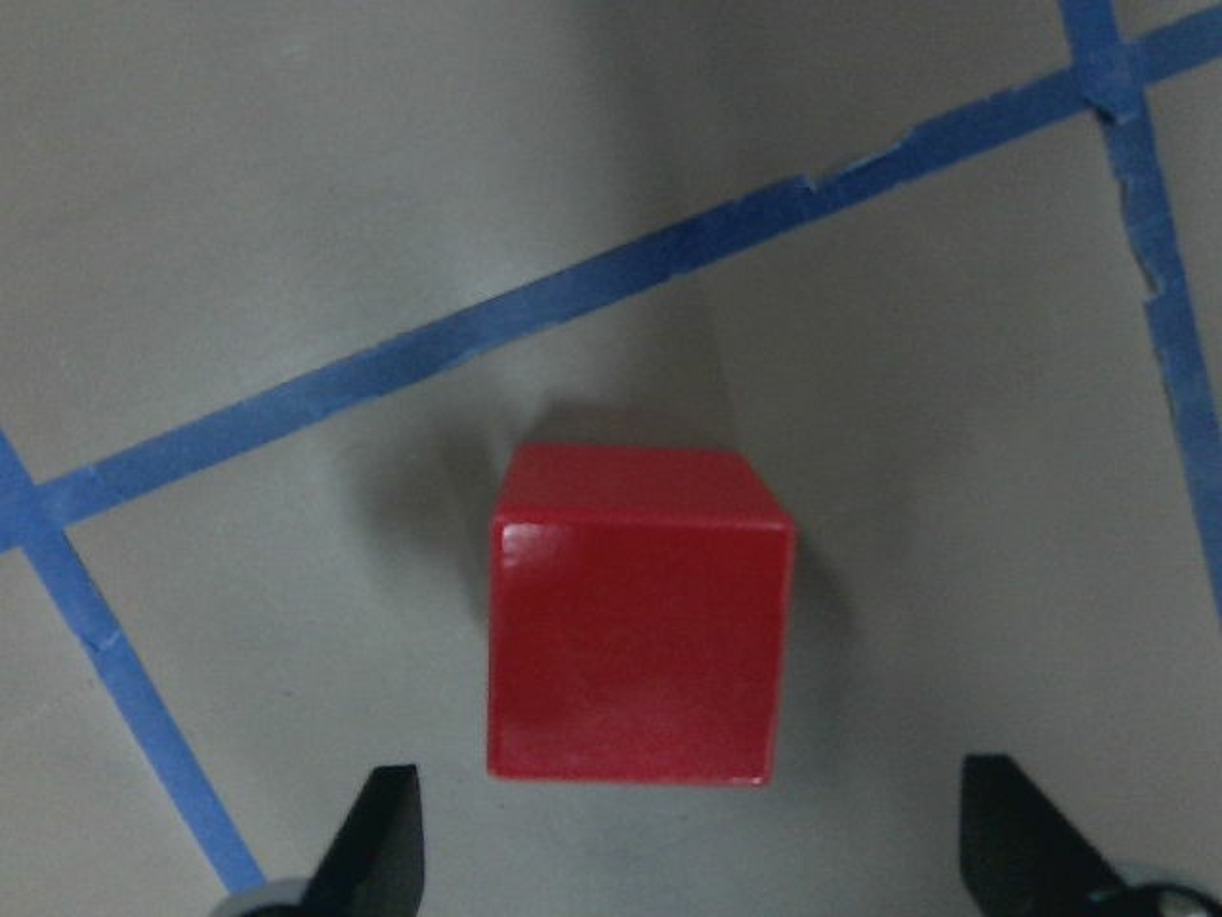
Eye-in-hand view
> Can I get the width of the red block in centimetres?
4.9 cm.
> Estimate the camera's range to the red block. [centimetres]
14.5 cm.
